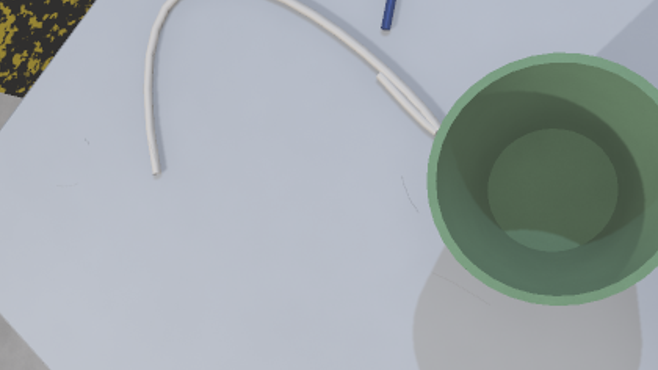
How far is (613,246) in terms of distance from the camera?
11.62 inches

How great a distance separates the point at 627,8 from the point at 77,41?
248mm

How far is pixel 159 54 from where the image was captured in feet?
1.257

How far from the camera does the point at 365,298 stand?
1.158 ft

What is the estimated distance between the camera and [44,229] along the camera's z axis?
1.292ft

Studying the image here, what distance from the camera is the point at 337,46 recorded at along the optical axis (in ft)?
1.188

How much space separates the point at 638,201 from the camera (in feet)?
0.975

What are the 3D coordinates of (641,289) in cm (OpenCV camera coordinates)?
(12.1, 4.1, 32.7)

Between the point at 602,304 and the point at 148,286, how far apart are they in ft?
0.653

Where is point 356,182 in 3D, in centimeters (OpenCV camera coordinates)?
(1.2, -0.1, 35.7)

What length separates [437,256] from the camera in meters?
0.347

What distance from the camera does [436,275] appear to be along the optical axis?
1.136ft
